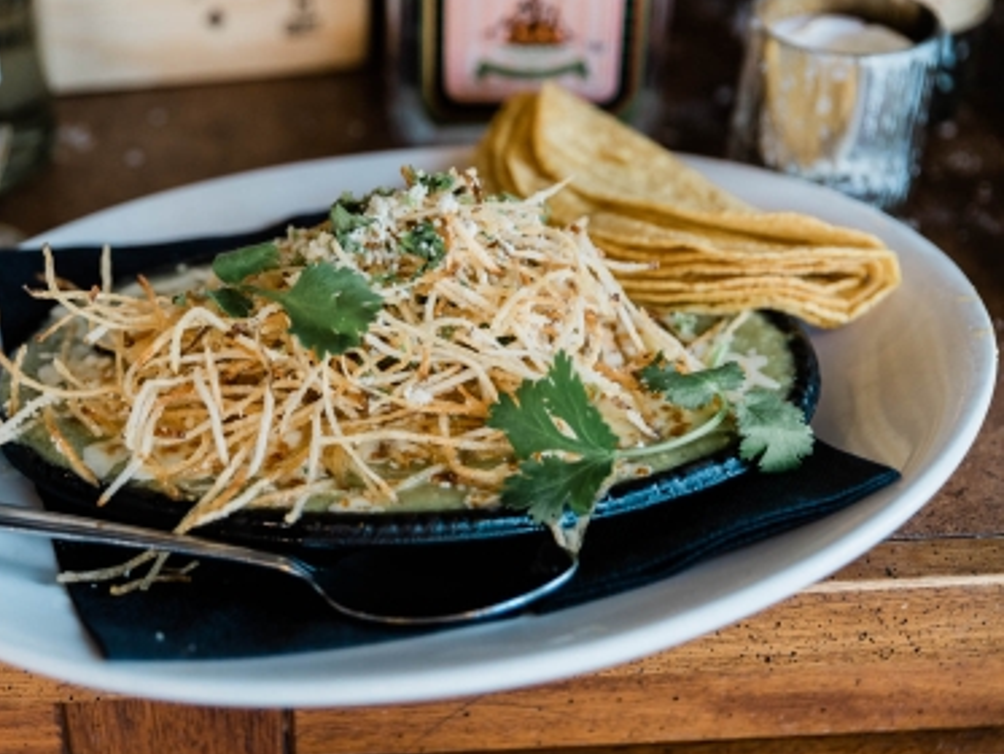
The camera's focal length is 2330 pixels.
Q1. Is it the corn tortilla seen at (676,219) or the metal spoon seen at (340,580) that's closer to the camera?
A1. metal spoon

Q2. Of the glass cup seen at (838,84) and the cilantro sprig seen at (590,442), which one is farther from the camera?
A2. glass cup

